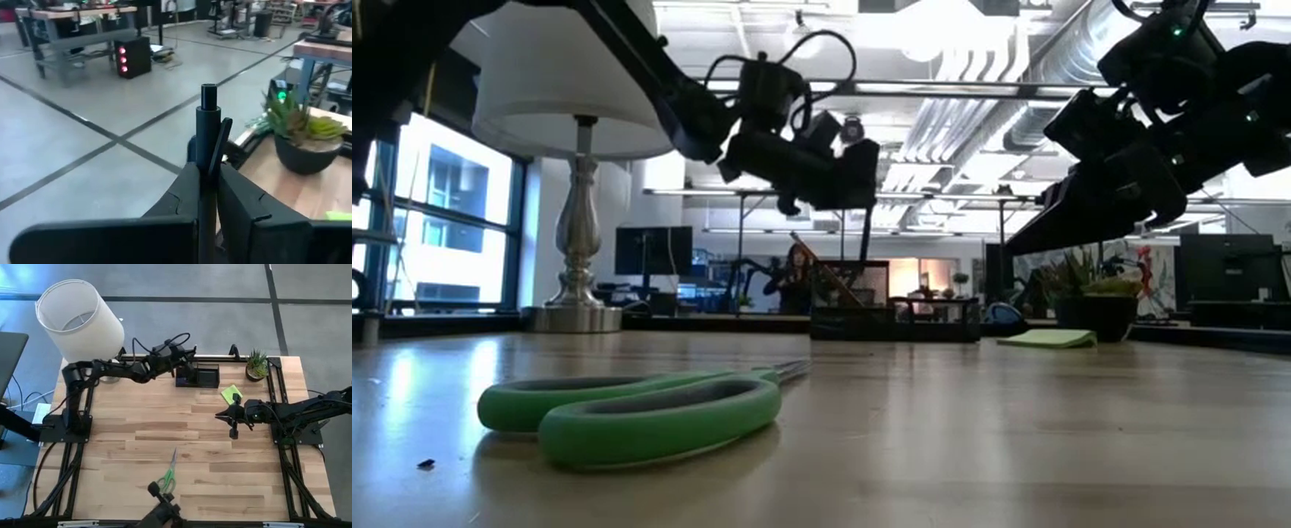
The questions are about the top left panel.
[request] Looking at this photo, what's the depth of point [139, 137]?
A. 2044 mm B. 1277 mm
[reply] A. 2044 mm
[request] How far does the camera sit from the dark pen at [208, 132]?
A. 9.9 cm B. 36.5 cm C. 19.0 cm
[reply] A. 9.9 cm
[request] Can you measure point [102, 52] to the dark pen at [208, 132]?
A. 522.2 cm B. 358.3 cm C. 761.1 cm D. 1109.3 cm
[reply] B. 358.3 cm
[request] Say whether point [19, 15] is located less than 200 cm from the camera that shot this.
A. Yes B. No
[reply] B. No
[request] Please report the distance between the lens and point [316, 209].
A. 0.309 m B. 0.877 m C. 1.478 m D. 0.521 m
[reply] A. 0.309 m
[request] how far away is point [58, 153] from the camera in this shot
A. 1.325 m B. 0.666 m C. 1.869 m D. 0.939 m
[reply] C. 1.869 m
